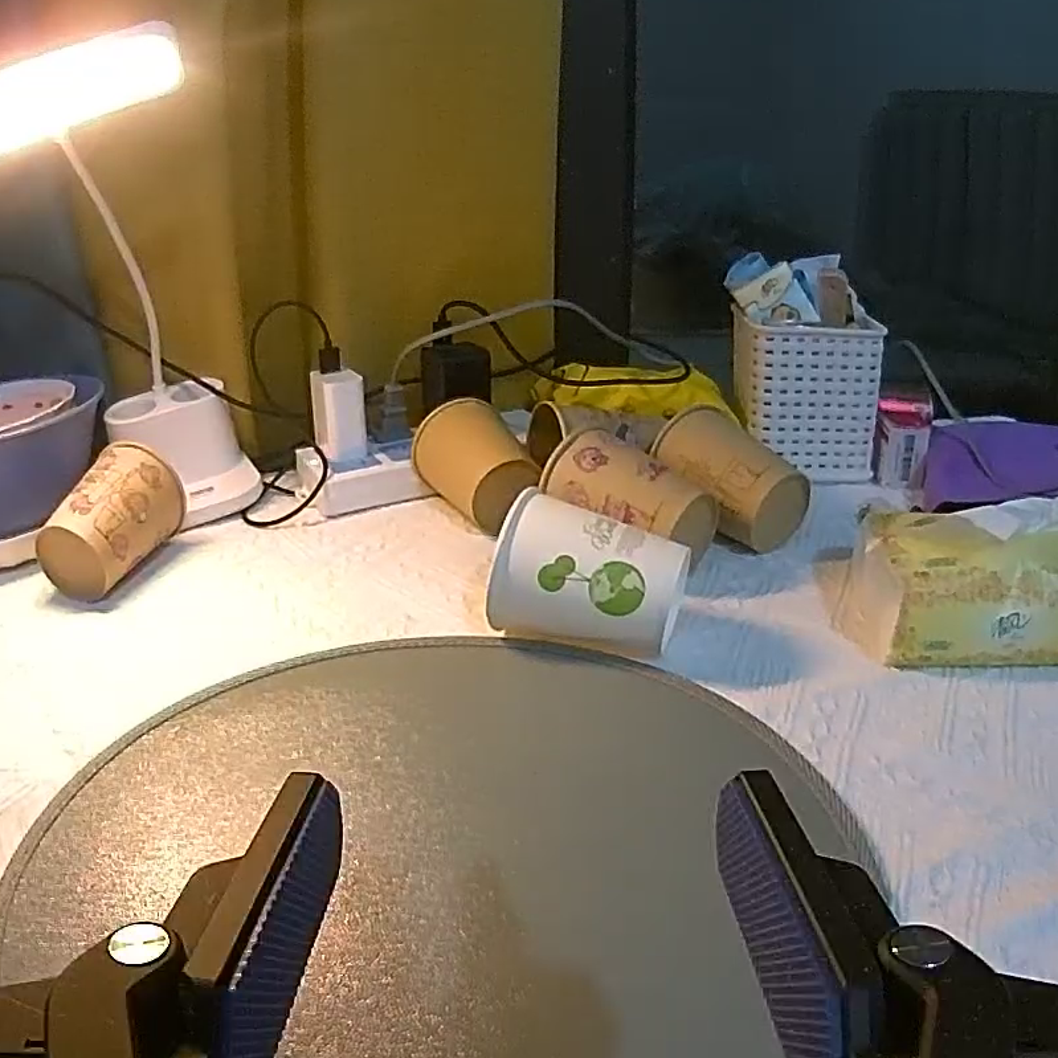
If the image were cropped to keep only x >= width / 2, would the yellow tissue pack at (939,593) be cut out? no
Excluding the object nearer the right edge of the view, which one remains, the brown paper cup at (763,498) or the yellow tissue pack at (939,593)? the brown paper cup
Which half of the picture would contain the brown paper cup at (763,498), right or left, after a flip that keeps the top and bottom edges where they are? left
